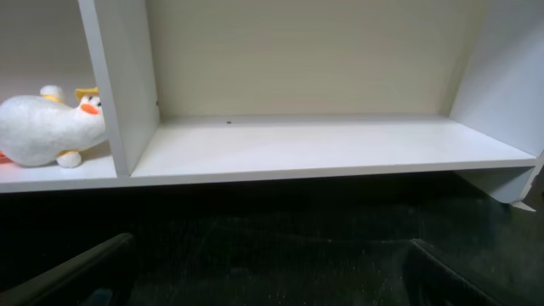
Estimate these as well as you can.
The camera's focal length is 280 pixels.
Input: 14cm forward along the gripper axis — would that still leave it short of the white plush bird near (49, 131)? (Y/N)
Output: Y
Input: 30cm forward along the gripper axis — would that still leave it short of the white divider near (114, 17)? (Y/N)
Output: N
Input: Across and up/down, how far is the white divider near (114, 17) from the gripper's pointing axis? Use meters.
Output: left: 0.158m, then up: 0.065m
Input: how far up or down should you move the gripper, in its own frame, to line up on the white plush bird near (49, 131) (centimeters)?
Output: down: 3.8cm
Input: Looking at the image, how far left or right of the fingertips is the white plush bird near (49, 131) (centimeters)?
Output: left: 23.0cm
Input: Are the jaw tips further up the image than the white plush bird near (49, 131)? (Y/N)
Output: N
